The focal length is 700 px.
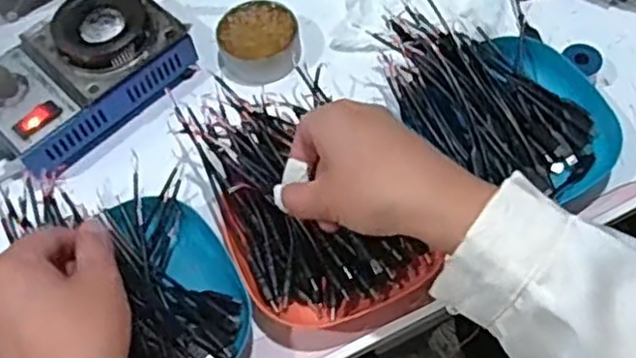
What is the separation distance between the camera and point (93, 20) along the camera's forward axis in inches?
20.64

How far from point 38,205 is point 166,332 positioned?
124mm

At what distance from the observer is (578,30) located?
553 millimetres

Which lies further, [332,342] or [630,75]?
[630,75]

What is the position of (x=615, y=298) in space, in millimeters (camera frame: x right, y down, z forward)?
(134, 54, 312)

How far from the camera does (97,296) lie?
0.36m

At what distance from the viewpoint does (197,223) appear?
0.48 metres

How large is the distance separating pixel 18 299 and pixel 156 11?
0.881ft

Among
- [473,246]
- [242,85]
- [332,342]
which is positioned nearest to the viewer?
[473,246]

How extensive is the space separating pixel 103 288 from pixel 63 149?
0.17 meters

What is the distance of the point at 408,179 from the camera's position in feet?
1.15

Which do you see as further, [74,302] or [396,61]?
[396,61]

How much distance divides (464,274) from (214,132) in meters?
0.21

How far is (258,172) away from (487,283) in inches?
7.33

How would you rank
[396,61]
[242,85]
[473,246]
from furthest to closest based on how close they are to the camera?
[242,85] → [396,61] → [473,246]

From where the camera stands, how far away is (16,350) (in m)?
0.35

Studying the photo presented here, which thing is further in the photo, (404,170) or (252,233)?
(252,233)

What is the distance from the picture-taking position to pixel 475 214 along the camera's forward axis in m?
0.33

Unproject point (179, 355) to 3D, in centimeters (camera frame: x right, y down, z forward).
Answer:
(-8.3, 10.6, 43.6)

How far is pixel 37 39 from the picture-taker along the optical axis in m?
0.53

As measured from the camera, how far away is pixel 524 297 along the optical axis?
1.062 feet

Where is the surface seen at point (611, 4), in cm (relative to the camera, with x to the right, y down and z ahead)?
(24.2, -14.4, 55.9)

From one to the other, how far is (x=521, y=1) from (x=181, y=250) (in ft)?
1.10
